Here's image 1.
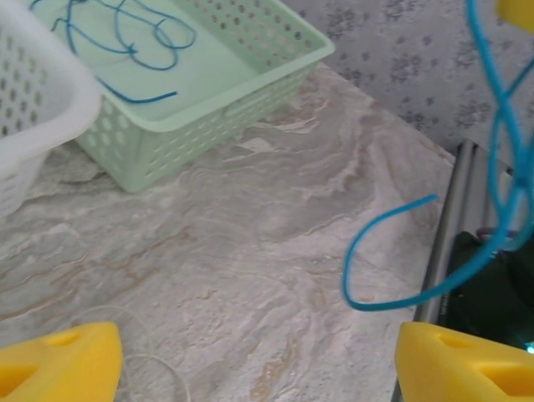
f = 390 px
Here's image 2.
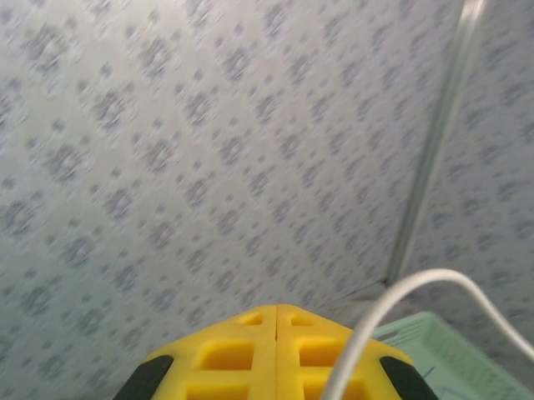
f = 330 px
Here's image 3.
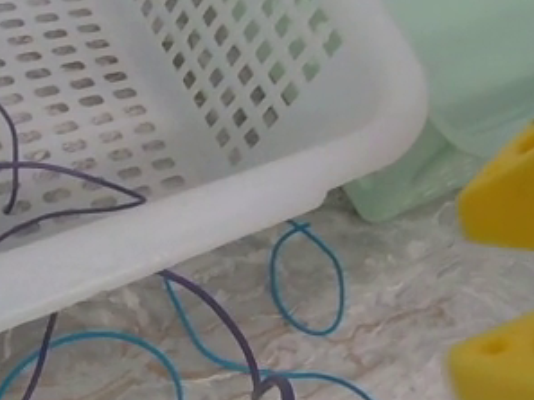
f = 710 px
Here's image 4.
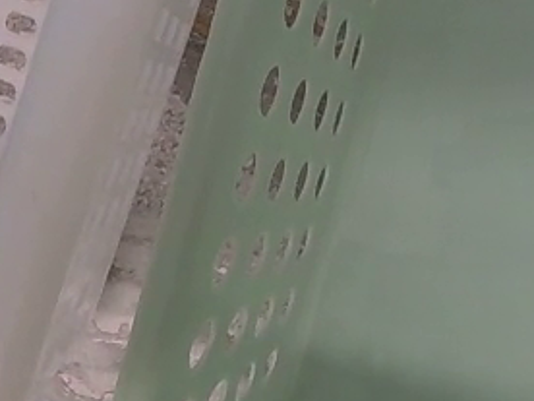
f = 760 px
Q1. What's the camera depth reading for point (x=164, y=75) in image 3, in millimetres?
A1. 316 millimeters

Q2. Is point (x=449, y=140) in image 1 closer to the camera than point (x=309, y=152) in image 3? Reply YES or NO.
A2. NO

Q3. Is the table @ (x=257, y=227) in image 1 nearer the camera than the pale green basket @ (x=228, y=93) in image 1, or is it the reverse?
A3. The pale green basket

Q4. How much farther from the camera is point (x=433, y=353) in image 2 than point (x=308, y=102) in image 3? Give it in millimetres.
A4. 456 millimeters

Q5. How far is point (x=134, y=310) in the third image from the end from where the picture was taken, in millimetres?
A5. 541 millimeters

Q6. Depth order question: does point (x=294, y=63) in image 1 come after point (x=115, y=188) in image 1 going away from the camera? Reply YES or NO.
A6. YES

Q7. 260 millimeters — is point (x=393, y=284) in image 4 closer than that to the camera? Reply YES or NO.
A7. YES

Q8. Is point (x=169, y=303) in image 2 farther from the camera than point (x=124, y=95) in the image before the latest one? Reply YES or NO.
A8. YES

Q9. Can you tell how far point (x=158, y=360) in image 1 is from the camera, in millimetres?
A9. 231 millimeters

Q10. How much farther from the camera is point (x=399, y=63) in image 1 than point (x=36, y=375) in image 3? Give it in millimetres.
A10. 321 millimeters

